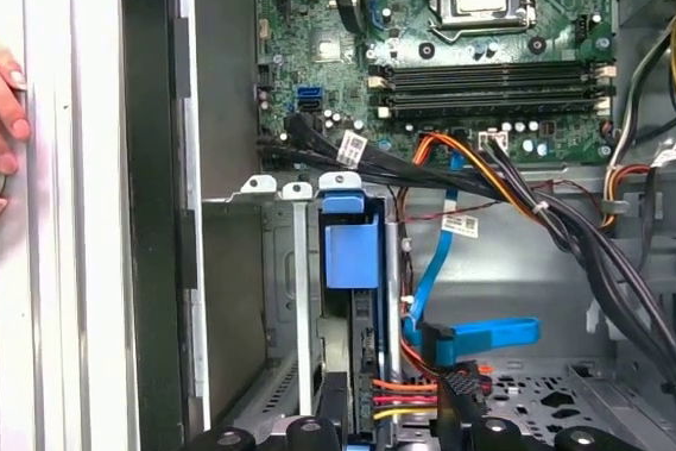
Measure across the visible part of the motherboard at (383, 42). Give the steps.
Real size ~ 24.7 cm
Endpoints: (258, 42), (612, 42)
Size in the image = 612 - 258 = 354 px
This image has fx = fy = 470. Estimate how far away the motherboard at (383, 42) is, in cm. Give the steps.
Depth = focal length * real size / size in the image = 470 * 24.7 / 354 = 32.8 cm
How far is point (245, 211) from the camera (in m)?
0.31
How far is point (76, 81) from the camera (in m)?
0.38
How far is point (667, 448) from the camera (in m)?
0.23
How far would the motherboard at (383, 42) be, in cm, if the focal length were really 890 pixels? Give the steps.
Depth = focal length * real size / size in the image = 890 * 24.7 / 354 = 62.1 cm
